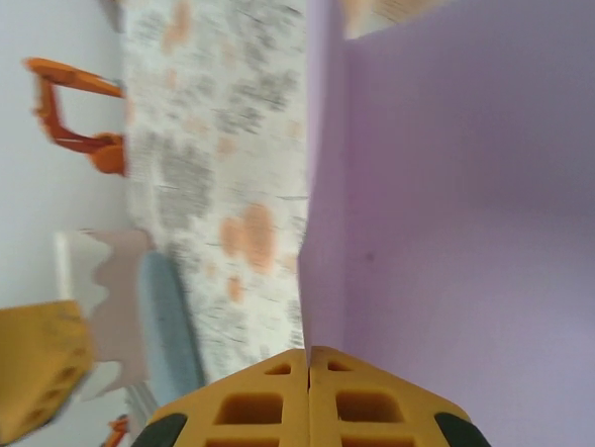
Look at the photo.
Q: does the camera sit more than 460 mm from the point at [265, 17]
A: No.
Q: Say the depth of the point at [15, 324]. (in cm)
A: 16.4 cm.
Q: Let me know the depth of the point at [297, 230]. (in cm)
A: 22.5 cm.
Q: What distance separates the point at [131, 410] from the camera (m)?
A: 0.646 m.
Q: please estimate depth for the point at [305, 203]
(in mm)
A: 218 mm.
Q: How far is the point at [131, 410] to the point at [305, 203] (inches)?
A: 23.5 in.
